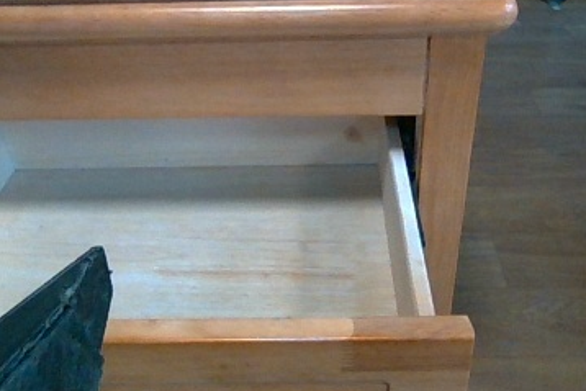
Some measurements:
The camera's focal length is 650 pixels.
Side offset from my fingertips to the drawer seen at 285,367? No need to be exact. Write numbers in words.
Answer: Left by two centimetres
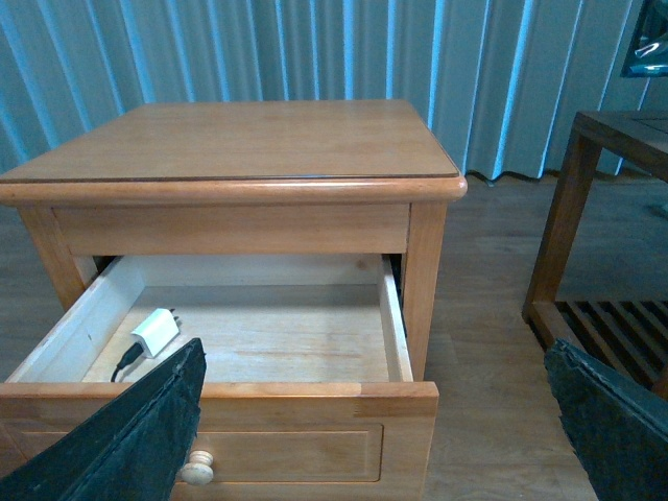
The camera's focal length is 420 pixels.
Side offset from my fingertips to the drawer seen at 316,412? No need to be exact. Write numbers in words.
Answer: Left by two centimetres
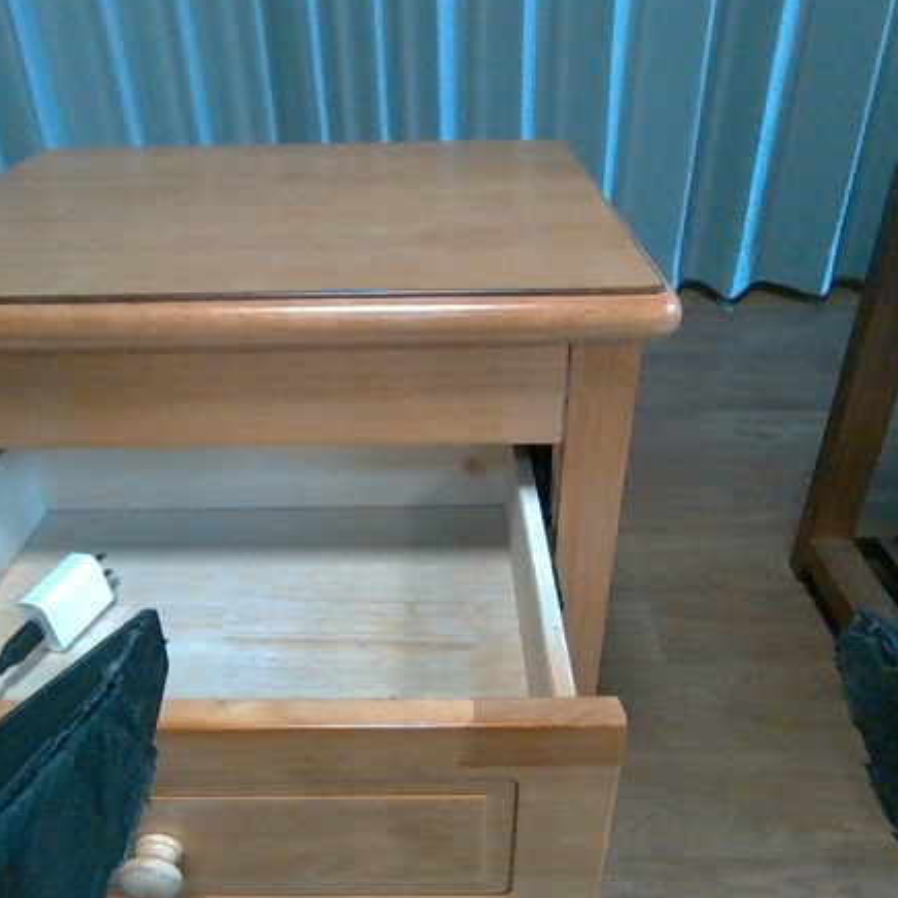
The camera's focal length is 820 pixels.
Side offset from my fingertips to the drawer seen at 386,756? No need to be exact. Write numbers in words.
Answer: Left by two centimetres
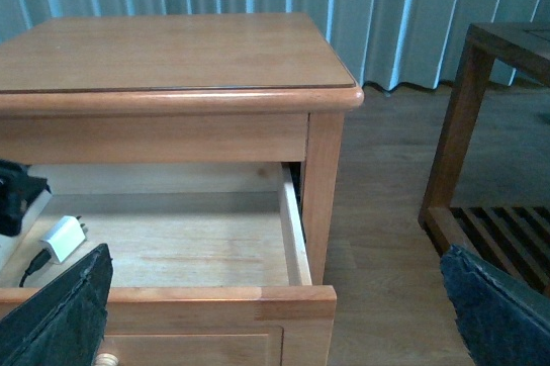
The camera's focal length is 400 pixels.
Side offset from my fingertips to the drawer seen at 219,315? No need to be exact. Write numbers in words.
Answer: Left by two centimetres
